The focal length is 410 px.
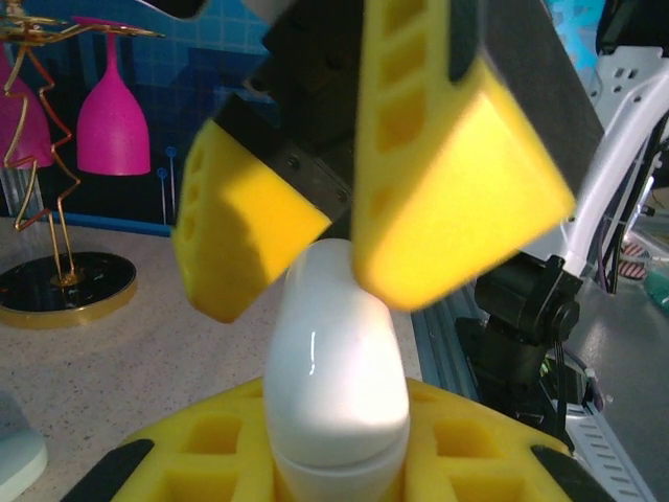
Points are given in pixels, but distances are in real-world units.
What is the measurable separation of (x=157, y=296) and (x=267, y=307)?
0.463ft

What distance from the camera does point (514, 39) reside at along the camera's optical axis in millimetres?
63

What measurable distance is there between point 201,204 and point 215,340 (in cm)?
35.9

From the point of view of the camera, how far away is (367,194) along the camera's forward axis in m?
0.07

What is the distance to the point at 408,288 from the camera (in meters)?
0.07

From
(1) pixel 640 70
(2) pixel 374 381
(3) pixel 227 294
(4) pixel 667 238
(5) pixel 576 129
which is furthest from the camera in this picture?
(4) pixel 667 238

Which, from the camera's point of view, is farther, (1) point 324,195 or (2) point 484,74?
(1) point 324,195

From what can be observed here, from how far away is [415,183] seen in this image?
0.201ft

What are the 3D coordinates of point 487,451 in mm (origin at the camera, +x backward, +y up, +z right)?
(-62, -31, 23)

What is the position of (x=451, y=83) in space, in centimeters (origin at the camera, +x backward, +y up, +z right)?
(-6.0, 2.5, 1.7)

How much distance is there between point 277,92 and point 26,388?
0.38 meters

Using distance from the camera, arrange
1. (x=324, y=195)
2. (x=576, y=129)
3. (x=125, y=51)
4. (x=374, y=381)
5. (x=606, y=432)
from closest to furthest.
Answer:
(x=374, y=381) < (x=576, y=129) < (x=324, y=195) < (x=606, y=432) < (x=125, y=51)

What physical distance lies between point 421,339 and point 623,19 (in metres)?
0.38

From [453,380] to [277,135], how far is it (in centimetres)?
37.7

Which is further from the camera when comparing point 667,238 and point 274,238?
point 667,238

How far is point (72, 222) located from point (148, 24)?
0.36 m

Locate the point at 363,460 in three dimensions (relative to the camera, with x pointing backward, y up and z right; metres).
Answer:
(-0.053, -0.027, 0.004)

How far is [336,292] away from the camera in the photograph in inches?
2.63

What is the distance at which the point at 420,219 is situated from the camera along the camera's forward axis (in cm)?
6.3

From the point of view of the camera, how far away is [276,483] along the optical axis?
5.7 centimetres

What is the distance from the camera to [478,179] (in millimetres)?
62

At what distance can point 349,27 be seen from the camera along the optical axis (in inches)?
4.45

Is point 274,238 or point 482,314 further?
point 482,314
